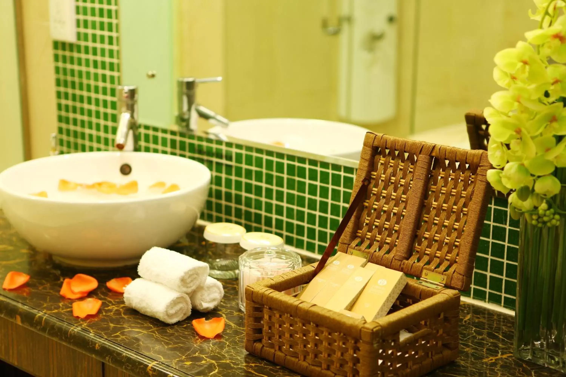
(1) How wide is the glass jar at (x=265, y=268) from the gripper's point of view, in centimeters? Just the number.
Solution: 8.9
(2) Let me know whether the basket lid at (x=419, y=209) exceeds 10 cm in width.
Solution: yes
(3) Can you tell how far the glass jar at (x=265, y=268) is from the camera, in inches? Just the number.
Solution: 73.2
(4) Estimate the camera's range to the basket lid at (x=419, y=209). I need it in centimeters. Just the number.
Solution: 175.5
